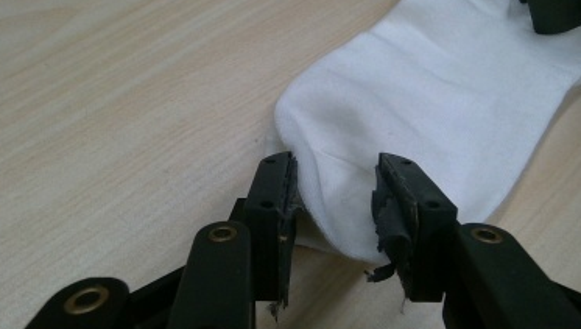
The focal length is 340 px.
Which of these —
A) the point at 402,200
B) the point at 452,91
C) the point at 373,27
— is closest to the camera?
the point at 402,200

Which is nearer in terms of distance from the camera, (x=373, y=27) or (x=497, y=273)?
(x=497, y=273)

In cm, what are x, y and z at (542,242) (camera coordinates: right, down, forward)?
(8.9, 2.8, 11.4)

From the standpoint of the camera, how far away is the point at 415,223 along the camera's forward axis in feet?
0.23

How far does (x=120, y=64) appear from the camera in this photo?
0.446 feet

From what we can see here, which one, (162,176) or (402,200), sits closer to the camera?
(402,200)

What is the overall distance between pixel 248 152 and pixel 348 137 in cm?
3.7

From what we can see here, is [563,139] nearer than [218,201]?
No

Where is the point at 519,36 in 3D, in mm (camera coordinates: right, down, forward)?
(109, -61, 154)

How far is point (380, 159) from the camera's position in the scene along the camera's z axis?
0.09m

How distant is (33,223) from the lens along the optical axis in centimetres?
10.6

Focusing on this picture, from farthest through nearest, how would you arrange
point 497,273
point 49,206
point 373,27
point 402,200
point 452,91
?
point 373,27
point 452,91
point 49,206
point 402,200
point 497,273

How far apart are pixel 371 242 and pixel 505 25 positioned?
0.446ft

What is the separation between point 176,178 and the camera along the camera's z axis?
116mm

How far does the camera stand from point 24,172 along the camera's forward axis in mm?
113

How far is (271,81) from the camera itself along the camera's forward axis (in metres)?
0.14

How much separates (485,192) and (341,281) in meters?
0.05

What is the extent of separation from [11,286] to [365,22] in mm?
164

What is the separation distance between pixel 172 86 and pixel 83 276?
0.237 feet

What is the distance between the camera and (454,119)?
4.78 inches

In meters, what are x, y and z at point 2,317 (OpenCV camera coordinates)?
(-0.077, 0.041, 0.094)

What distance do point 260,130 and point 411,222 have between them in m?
0.07

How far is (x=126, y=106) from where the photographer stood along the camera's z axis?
5.01 inches
